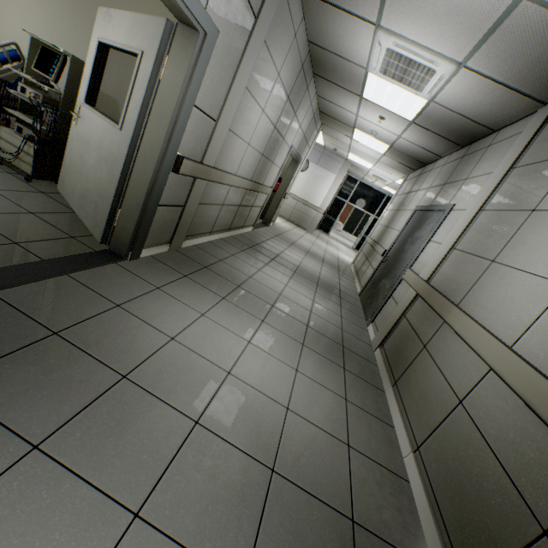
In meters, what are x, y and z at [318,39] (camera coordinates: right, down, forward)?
(0.63, -3.29, 3.85)

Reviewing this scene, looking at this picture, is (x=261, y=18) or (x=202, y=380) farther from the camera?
(x=261, y=18)

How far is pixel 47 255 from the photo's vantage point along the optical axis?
2.25 metres

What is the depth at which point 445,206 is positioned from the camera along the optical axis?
404 centimetres

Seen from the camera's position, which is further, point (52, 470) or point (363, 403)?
point (363, 403)

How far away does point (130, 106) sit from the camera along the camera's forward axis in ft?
8.03

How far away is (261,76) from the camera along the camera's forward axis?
3359 millimetres

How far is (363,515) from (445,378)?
1189mm

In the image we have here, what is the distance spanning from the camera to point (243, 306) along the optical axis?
3.07 metres

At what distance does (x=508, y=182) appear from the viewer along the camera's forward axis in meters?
2.84

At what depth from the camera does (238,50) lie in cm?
269

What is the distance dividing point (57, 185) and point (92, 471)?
3.57m

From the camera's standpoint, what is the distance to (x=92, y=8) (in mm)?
3424

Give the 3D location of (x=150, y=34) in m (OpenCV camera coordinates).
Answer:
(-1.03, -1.99, 2.28)

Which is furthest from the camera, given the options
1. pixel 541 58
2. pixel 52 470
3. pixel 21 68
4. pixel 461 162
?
pixel 461 162

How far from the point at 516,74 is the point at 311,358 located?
136 inches

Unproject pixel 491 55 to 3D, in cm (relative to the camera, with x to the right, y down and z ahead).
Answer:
(208, -208, 261)

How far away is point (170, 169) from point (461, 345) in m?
2.98

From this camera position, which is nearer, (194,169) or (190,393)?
(190,393)

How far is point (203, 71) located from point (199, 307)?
2.08 metres

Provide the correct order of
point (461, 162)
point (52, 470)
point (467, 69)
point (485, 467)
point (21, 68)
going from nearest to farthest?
point (52, 470), point (485, 467), point (467, 69), point (21, 68), point (461, 162)

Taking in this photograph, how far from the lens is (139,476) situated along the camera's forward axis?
1209mm

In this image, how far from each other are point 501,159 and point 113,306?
4.39 meters
